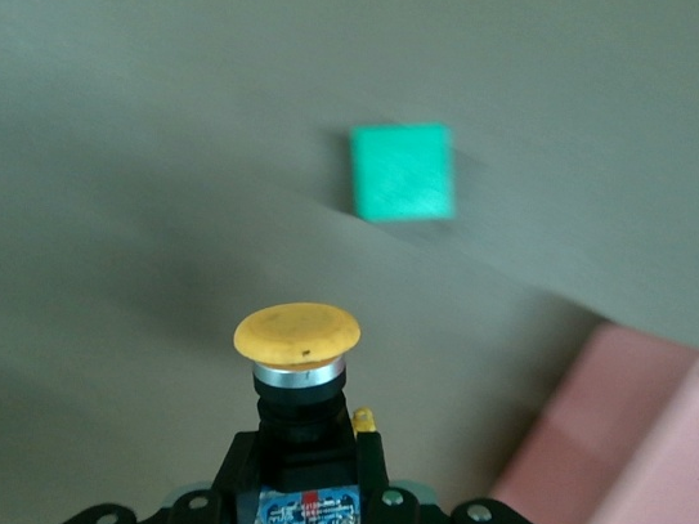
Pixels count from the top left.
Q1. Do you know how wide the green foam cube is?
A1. 2.1 in

